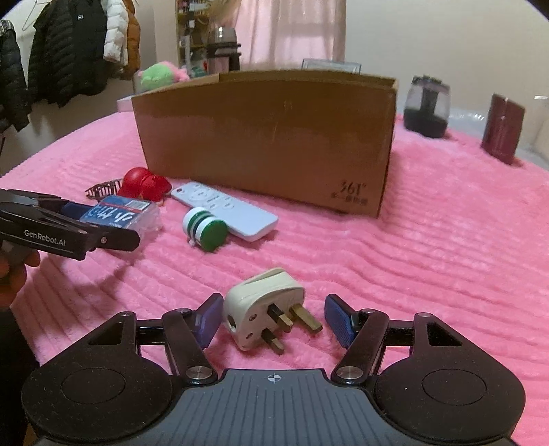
What's the distance to pixel column 212, row 277 from the camera position, in millimeters? Roughly is fine. Answer: 199 millimeters
How far does the camera sit from pixel column 139, row 155, in millimeters? Roughly is fine. Answer: 435 millimeters
i need the depth for pixel column 389, row 49
Use millimeters. Roughly is fine. Answer: 991 millimeters
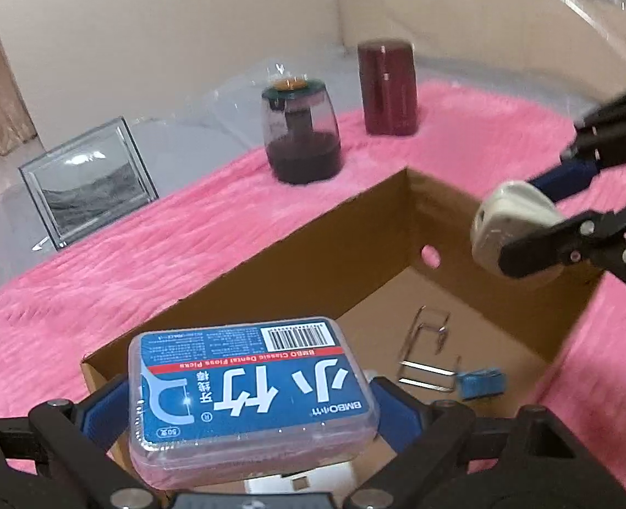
What's the distance to pixel column 16, row 338 from the camera position, in millimeters? Roughly is fine. Answer: 456 millimeters
How far does the camera sit from pixel column 371, row 72, in millimeters? Roughly is fine. Answer: 742 millimeters
i need the depth for pixel column 480, row 346
Use millimeters. Roughly is fine. Answer: 376 millimeters
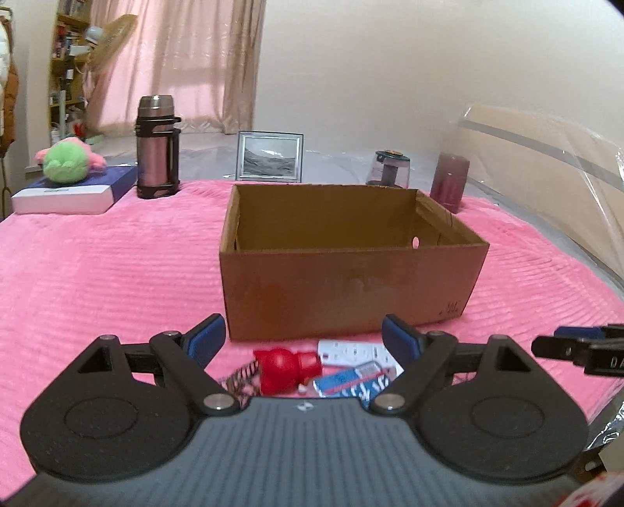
What's the distance to pixel column 445, row 111 from the camera position, in millimeters? Roughly is fine. Answer: 1509 millimeters
How far does the camera sit from pixel column 387, row 65, in millimeters? Roughly is fine. Answer: 1341 millimeters
i need the depth for pixel column 491, row 118
Use millimeters. Roughly is fine. Answer: 1314 millimeters
